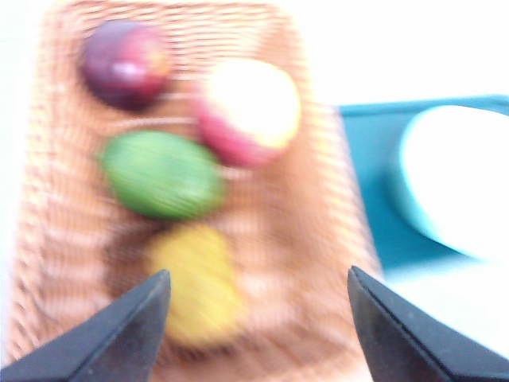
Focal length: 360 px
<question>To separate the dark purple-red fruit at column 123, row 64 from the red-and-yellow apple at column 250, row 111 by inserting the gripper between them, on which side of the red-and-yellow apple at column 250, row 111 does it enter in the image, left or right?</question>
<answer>Left.</answer>
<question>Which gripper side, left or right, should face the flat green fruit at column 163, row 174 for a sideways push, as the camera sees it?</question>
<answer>Left.</answer>
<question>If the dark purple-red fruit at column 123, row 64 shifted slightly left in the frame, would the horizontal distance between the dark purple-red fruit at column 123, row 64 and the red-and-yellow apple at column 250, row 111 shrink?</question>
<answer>No.</answer>
